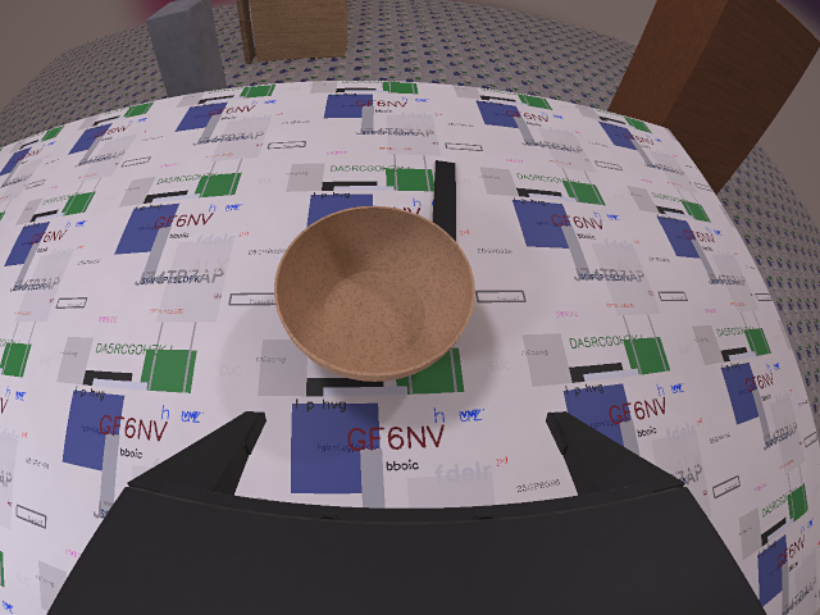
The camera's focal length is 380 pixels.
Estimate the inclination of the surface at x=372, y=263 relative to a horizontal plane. roughly 40°
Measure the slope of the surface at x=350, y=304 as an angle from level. roughly 0°
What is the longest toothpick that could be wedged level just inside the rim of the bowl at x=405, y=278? roughly 0.144 meters
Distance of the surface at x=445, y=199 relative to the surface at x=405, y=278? roughly 0.119 meters
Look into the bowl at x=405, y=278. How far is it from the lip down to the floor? roughly 0.052 meters
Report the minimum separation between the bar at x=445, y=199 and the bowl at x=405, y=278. roughly 0.035 meters
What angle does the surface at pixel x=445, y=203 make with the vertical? roughly 90°
